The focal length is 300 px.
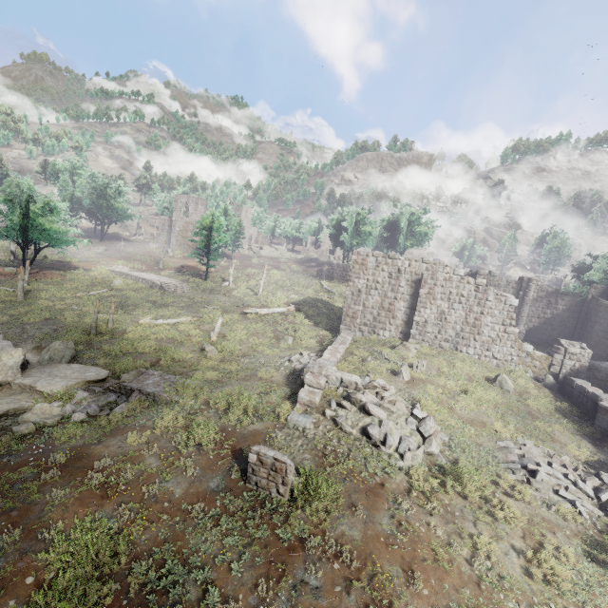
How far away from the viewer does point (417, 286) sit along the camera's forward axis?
848 inches

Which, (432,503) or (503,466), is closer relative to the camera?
(432,503)

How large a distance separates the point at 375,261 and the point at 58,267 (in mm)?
42260

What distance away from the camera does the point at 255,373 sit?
49.8 ft

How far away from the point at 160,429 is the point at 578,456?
1698cm

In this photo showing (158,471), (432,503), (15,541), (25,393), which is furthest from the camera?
(25,393)

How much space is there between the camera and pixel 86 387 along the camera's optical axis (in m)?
13.4

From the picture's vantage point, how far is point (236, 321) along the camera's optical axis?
24203mm

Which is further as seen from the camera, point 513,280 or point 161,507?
point 513,280

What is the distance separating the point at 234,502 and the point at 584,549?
34.1ft

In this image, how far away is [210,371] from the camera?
51.2ft

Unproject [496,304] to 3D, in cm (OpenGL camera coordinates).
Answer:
(1284, -3, -2030)

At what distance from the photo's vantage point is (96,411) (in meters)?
11.6

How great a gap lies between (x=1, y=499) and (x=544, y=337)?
35793 mm

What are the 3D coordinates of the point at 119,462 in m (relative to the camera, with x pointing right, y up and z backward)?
(-5.41, -4.63, -8.91)

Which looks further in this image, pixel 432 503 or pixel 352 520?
pixel 432 503

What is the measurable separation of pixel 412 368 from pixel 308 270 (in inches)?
1437

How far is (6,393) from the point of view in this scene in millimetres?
12750

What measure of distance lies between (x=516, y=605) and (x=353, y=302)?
17.1 metres

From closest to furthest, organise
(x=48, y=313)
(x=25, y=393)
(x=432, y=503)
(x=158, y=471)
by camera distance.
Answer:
(x=158, y=471) → (x=432, y=503) → (x=25, y=393) → (x=48, y=313)

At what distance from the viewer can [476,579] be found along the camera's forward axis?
25.1ft

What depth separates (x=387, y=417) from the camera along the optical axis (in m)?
11.7

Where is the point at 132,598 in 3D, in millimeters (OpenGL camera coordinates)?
(-3506, -6011, -6215)
